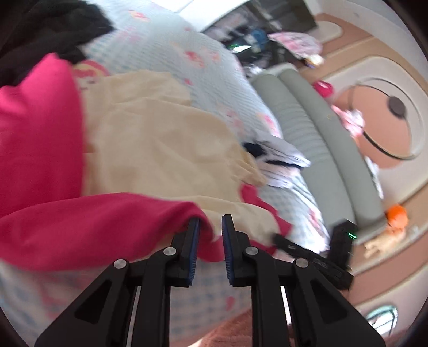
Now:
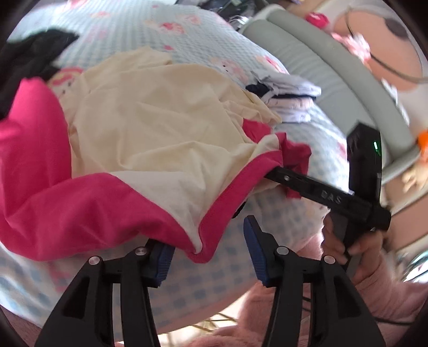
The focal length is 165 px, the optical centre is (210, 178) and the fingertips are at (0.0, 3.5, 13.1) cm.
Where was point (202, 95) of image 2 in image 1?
[212, 150]
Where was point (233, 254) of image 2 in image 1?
[196, 303]
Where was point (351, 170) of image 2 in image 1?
[331, 249]
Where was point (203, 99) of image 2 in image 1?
[213, 154]
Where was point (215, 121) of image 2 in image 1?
[217, 179]
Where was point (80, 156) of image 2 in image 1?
[94, 181]
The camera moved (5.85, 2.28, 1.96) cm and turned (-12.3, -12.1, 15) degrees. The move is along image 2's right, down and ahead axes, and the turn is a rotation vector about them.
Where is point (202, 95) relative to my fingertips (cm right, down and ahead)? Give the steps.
Same point in image 1: (212, 150)
Lens distortion: small
With the camera's turn undone = (212, 150) rotated by (12.3, 12.1, -15) degrees = (235, 107)
Parallax in x = 235 - 202 = 33 px
Pixels from centre = 235 - 210 = 25 px
Depth = (focal length * move right - pixels from centre * move ahead) / parallax = (165 * 5.85 - 25 * 1.96) / 33 = (965.25 - 49) / 33 = 916.25 / 33 = 27.8 cm
Right of the camera ≈ -1.4 cm
Down from the camera ≈ -15.5 cm
Offset = (right, down, depth) - fingertips = (-1.4, -15.5, 27.8) - (0.0, 3.5, 13.1) = (-1.4, -19.0, 14.7) cm
Between the fingers? no
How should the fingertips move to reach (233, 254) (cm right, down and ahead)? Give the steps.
Same point in image 1: (196, 303)
Lens distortion: too large to triangulate
Depth ≈ 21.6 cm
Right of the camera ≈ 3.2 cm
Down from the camera ≈ 10.8 cm
Offset = (right, down, depth) - fingertips = (3.2, 10.8, 21.6) - (0.0, 3.5, 13.1) = (3.2, 7.3, 8.5) cm
Between the fingers? no
